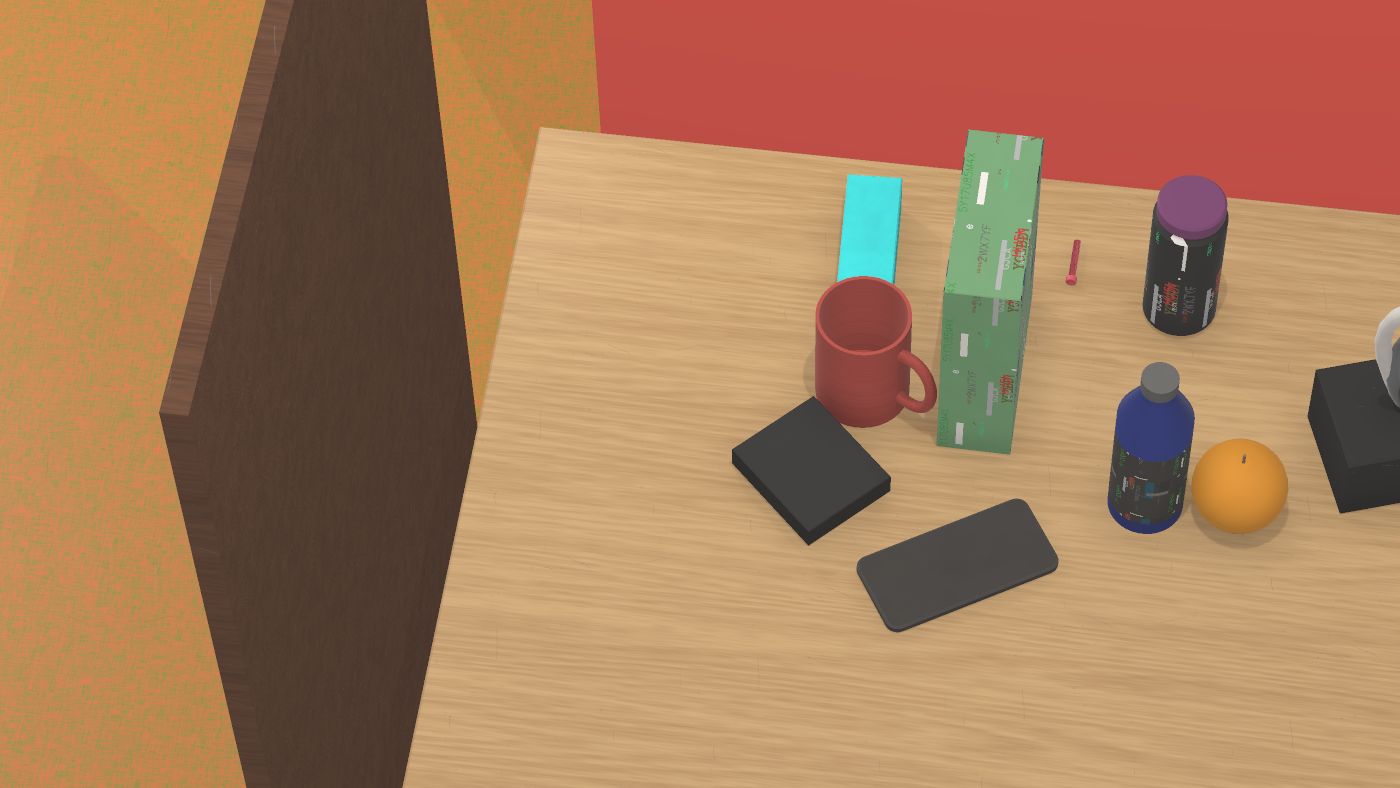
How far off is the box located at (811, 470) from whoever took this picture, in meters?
Approx. 3.43 meters
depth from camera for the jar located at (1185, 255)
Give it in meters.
Approx. 3.42 meters
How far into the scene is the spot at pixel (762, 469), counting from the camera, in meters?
Approx. 3.43 meters
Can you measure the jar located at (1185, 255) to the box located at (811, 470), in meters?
Approx. 0.35 meters
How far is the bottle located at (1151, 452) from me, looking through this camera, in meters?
Approx. 3.31 meters
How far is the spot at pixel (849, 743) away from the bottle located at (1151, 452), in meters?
Approx. 0.33 meters
